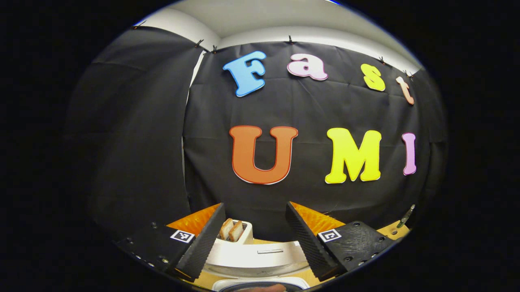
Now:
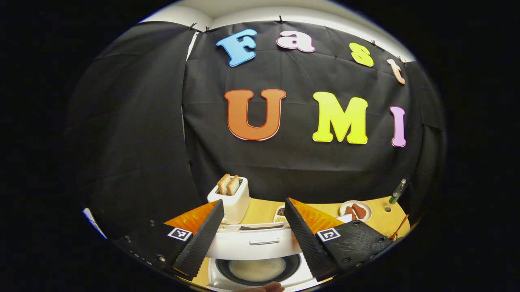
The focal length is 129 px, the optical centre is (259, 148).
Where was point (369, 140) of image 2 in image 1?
[382, 175]
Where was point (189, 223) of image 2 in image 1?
on the gripper
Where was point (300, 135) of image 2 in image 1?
[312, 178]
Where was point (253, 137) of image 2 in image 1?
[260, 180]
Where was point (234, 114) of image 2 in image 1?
[239, 154]
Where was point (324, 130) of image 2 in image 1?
[338, 171]
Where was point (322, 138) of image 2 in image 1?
[335, 180]
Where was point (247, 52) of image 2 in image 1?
[256, 80]
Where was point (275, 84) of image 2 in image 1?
[286, 119]
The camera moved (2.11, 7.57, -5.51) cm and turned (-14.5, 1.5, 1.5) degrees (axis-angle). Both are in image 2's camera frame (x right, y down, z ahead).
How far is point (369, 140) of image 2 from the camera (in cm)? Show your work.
Same point in image 1: (382, 175)
Lens distortion: too large to triangulate
Depth ≈ 52.4 cm
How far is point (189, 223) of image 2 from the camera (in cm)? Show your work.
Same point in image 1: it moves with the camera, so can't triangulate
Depth ≈ 8.3 cm
